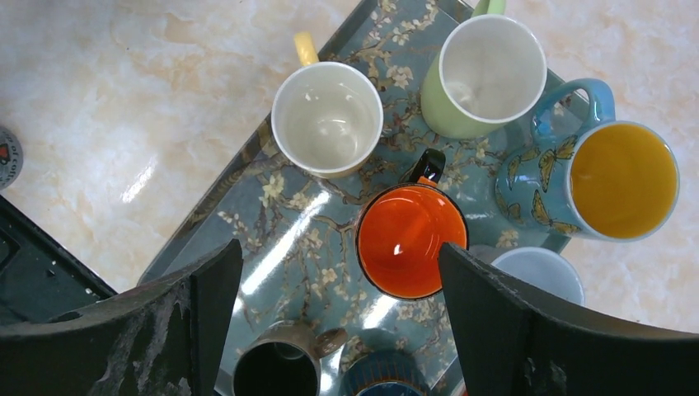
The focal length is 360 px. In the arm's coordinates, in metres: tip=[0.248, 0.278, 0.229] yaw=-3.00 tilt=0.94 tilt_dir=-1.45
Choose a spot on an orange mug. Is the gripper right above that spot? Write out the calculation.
Orange mug: pixel (411, 218)
Going straight down, the gripper lands at: (337, 236)
Error right in the picture ≈ 0.073 m
Error up in the picture ≈ 0.018 m
Picture right, in the arm's axes = (cos(yaw), sin(yaw)) = (cos(-3.00), sin(-3.00)) = (-0.990, -0.141)
Picture up, in the arm's axes = (-sin(yaw), cos(yaw)) = (0.141, -0.990)
Move = error right * picture right + error up * picture up = 0.073 * (-0.990, -0.141) + 0.018 * (0.141, -0.990) = (-0.070, -0.028) m
Target = tip + move = (0.248, 0.278) + (-0.070, -0.028) = (0.178, 0.250) m
Length of the move = sqrt((-0.070)^2 + (-0.028)^2) = 0.075 m
Lined up (within 0.02 m)? 0.075 >= 0.02, so no
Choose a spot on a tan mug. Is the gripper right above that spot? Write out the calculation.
Tan mug: pixel (278, 367)
Going straight down, the gripper lands at: (337, 236)
Error right in the picture ≈ -0.052 m
Error up in the picture ≈ -0.118 m
Picture right, in the arm's axes = (cos(yaw), sin(yaw)) = (cos(-3.00), sin(-3.00)) = (-0.990, -0.141)
Picture up, in the arm's axes = (-sin(yaw), cos(yaw)) = (0.141, -0.990)
Move = error right * picture right + error up * picture up = -0.052 * (-0.990, -0.141) + (-0.118) * (0.141, -0.990) = (0.035, 0.124) m
Target = tip + move = (0.248, 0.278) + (0.035, 0.124) = (0.283, 0.402) m
Length of the move = sqrt(0.035^2 + 0.124^2) = 0.129 m
Lined up (within 0.02 m)? 0.129 >= 0.02, so no
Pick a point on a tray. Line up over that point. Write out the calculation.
Tray: pixel (287, 210)
Going straight down, the gripper lands at: (337, 236)
Error right in the picture ≈ -0.050 m
Error up in the picture ≈ 0.024 m
Picture right, in the arm's axes = (cos(yaw), sin(yaw)) = (cos(-3.00), sin(-3.00)) = (-0.990, -0.141)
Picture up, in the arm's axes = (-sin(yaw), cos(yaw)) = (0.141, -0.990)
Move = error right * picture right + error up * picture up = -0.050 * (-0.990, -0.141) + 0.024 * (0.141, -0.990) = (0.053, -0.017) m
Target = tip + move = (0.248, 0.278) + (0.053, -0.017) = (0.301, 0.261) m
Length of the move = sqrt(0.053^2 + (-0.017)^2) = 0.056 m
Lined up to begin with (within 0.02 m)? 0.056 >= 0.02, so no
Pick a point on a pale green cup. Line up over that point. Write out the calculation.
Pale green cup: pixel (484, 82)
Going straight down, the gripper lands at: (337, 236)
Error right in the picture ≈ 0.138 m
Error up in the picture ≈ 0.147 m
Picture right, in the arm's axes = (cos(yaw), sin(yaw)) = (cos(-3.00), sin(-3.00)) = (-0.990, -0.141)
Picture up, in the arm's axes = (-sin(yaw), cos(yaw)) = (0.141, -0.990)
Move = error right * picture right + error up * picture up = 0.138 * (-0.990, -0.141) + 0.147 * (0.141, -0.990) = (-0.116, -0.165) m
Target = tip + move = (0.248, 0.278) + (-0.116, -0.165) = (0.132, 0.113) m
Length of the move = sqrt((-0.116)^2 + (-0.165)^2) = 0.202 m
Lined up to begin with (within 0.02 m)? 0.202 >= 0.02, so no
